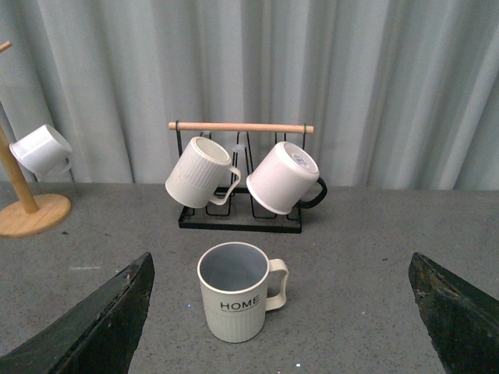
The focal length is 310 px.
In this image, the black handle near [316, 199] sits on the gripper's right.
In this image, the ribbed white mug near [200, 174] sits on the gripper's left.
Looking down the gripper's axis, the fingertips are behind the black handle near [316, 199] by 0.379 meters.
For the fingertips to be even with the ribbed white mug near [200, 174], the arm must advance 0.365 meters.
